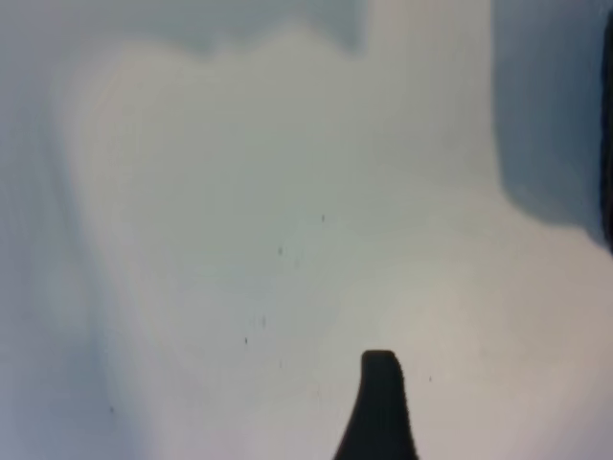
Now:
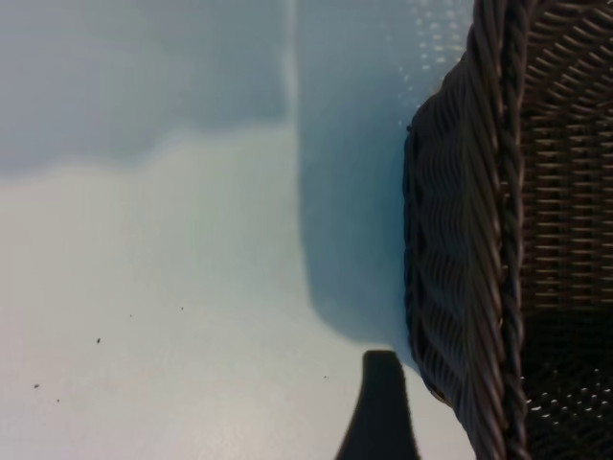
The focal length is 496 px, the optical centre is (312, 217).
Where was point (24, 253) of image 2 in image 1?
[243, 177]
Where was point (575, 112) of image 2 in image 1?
out of view
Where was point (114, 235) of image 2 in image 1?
[305, 161]
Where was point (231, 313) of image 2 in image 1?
[401, 226]
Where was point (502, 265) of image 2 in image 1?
out of view
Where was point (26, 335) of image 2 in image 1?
[248, 238]
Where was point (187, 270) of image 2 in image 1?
[363, 190]
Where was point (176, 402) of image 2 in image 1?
[358, 296]
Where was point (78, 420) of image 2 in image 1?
[286, 302]
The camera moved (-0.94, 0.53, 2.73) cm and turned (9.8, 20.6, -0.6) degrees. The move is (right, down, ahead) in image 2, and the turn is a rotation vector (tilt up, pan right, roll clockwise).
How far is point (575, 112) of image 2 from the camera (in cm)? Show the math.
In image 1: out of view, so can't triangulate
Depth by eye ~ 23.2 cm
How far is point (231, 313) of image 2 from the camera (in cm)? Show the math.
In image 1: (401, 226)
Lens distortion: small
Without the rotation = (401, 226) rotated by (-9.8, -20.6, 0.6) degrees = (220, 313)
Disparity in x = 220 - 231 = -11 px
Pixels from centre = 220 - 312 = -92 px
Depth = (focal length * move right - pixels from centre * move ahead) / disparity = (496 * (-0.94) - (-92) * 2.73) / (-11) = (-466.24 - (-251.16)) / (-11) = -215.08 / (-11) = 19.6 cm
